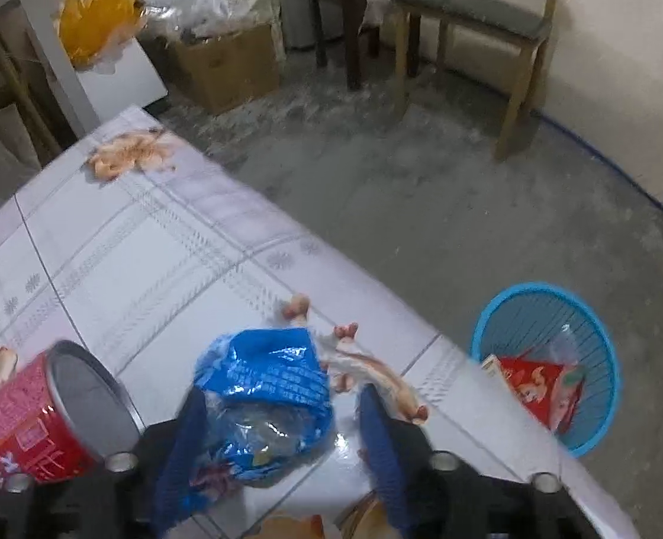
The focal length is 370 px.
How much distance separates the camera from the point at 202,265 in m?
0.181

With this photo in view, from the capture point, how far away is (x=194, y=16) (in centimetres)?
96.0

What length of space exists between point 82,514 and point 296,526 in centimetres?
8.9

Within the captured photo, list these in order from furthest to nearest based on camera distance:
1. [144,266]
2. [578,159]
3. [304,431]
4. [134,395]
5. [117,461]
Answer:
[578,159] → [144,266] → [134,395] → [304,431] → [117,461]

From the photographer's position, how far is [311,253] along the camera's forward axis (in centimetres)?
20.5

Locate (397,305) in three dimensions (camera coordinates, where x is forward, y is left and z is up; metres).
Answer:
(0.196, -0.036, -0.019)

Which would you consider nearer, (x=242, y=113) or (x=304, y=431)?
(x=304, y=431)

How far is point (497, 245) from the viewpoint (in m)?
0.784

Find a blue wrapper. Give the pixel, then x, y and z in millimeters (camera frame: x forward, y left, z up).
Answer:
(265, 395), at (96, 18, -35)

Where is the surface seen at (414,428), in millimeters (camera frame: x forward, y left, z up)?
(89, -23, -42)

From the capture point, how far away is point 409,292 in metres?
0.720

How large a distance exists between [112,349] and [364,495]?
0.137 metres

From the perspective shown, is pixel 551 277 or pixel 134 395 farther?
pixel 551 277

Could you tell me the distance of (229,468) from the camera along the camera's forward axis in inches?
4.02

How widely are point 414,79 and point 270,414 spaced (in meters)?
1.432

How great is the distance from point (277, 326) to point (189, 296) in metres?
0.049

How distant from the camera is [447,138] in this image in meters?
1.021

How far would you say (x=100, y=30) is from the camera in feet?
3.034
